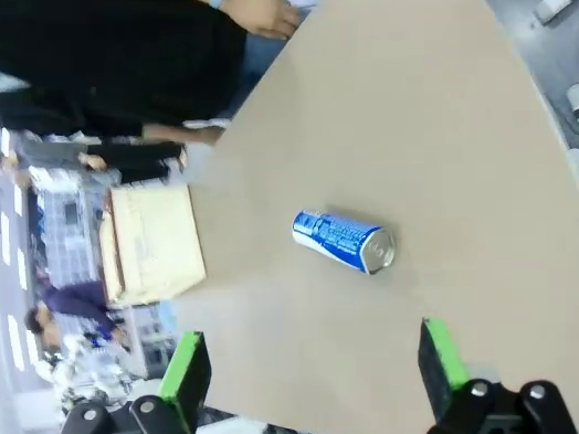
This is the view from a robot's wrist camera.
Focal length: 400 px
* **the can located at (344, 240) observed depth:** 0.41 meters
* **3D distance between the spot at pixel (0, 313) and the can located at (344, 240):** 5.89 meters
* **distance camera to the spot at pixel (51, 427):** 4.19 meters
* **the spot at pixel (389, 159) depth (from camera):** 0.41 meters
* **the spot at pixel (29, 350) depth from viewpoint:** 5.36 meters
